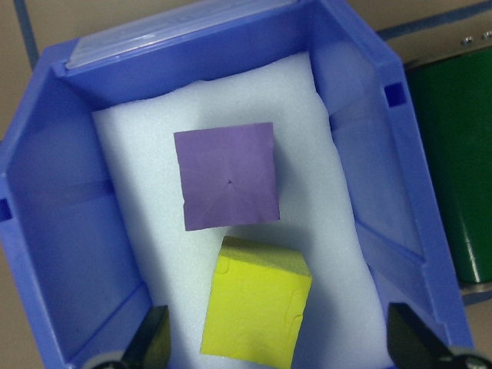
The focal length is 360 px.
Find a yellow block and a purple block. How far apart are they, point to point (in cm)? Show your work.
Yellow block: pixel (258, 308), depth ≈ 21.3 cm
Purple block: pixel (225, 174), depth ≈ 20.8 cm
Gap in the image plane ≈ 8.2 cm
Depth gap = 21.3 - 20.8 = 0.5 cm
Distance = sqrt(gap in the image plane^2 + depth gap^2) = sqrt(8.2^2 + 0.5^2) = 8.2 cm
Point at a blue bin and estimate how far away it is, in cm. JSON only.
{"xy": [46, 231], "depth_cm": 18.6}
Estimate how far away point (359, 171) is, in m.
0.227
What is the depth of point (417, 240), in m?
0.167
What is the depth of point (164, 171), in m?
0.271
